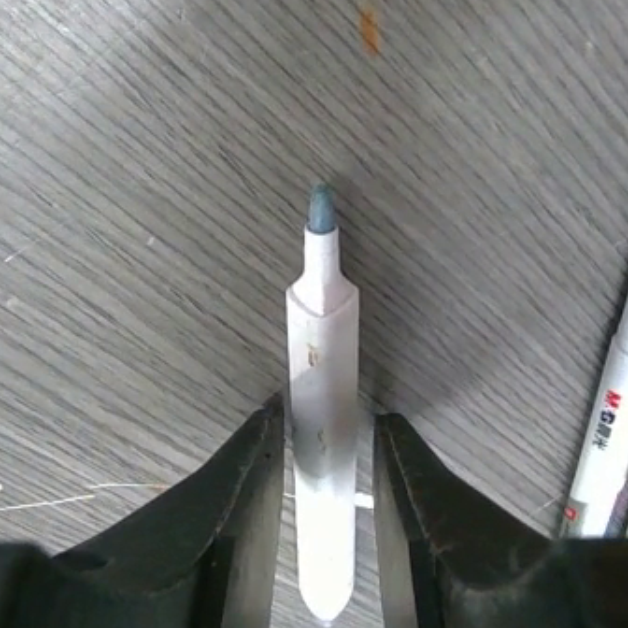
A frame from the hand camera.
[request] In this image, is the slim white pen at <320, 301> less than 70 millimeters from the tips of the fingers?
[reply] Yep.
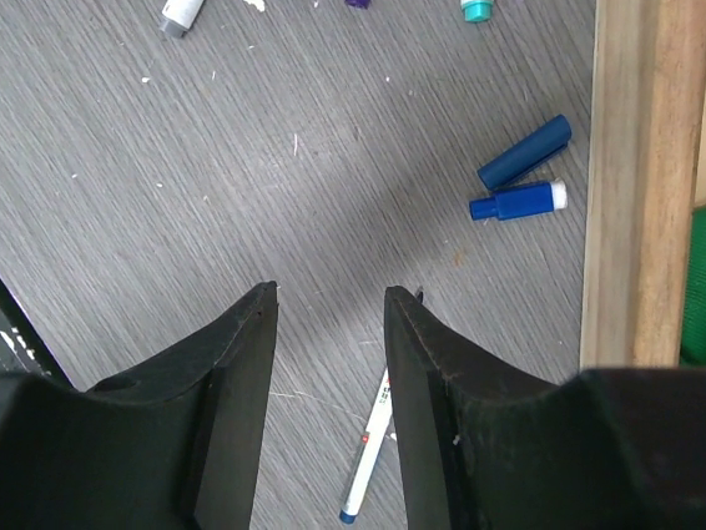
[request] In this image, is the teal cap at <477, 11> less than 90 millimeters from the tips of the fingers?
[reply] Nope.
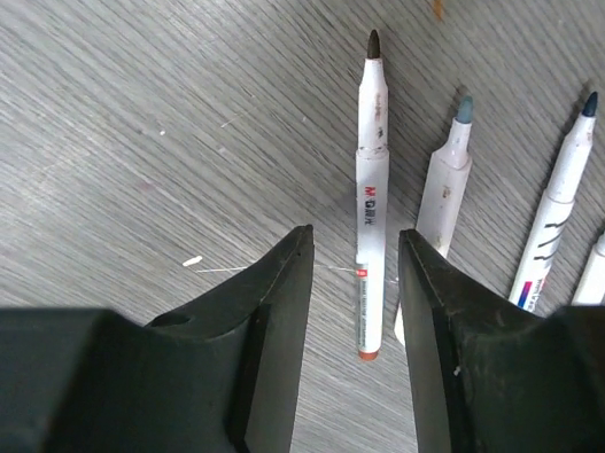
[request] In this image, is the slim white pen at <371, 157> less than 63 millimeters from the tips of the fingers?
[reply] Yep.
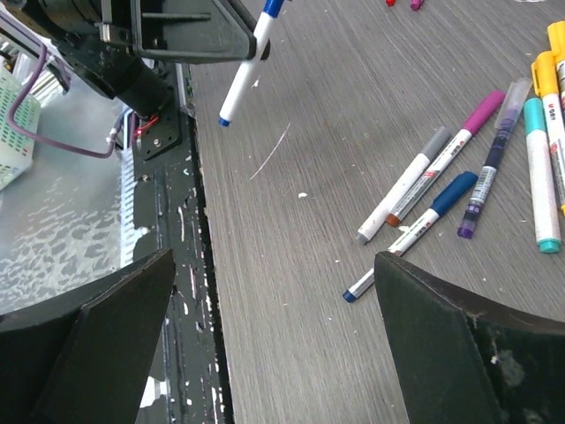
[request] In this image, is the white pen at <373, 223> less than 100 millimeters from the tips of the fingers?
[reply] Nope.
